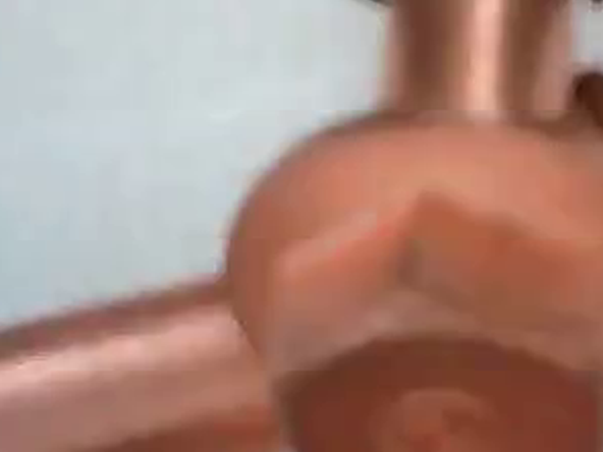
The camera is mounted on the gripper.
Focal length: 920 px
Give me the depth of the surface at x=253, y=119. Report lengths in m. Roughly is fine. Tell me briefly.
0.13 metres.

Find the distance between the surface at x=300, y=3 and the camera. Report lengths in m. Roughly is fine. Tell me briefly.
0.12 metres, roughly.

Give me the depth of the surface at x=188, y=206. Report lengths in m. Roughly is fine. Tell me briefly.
Its depth is about 0.14 metres.

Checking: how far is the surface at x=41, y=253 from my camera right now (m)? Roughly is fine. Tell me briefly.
The surface at x=41, y=253 sits about 0.14 metres away.

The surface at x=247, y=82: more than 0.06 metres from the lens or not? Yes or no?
Yes.

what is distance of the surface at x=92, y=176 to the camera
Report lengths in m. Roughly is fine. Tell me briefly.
Somewhere near 0.14 metres.

